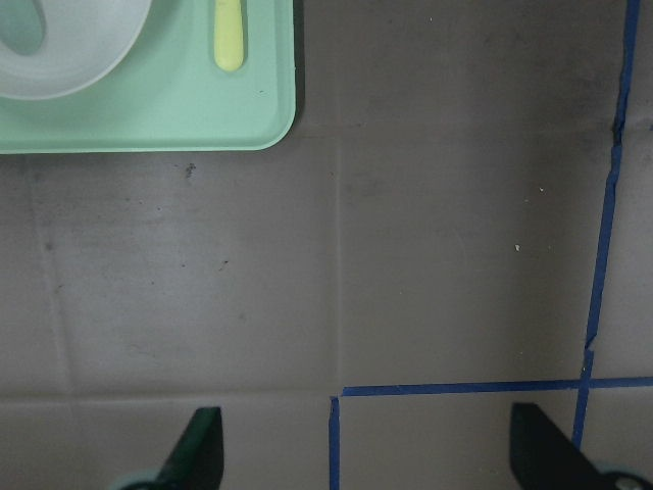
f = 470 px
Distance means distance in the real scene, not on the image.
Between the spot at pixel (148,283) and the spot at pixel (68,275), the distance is 0.07 m.
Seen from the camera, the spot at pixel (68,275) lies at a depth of 0.41 m.
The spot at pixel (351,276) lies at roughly 0.42 m from the camera.
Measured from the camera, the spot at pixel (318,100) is 0.38 m away.
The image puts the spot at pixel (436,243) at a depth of 0.41 m.
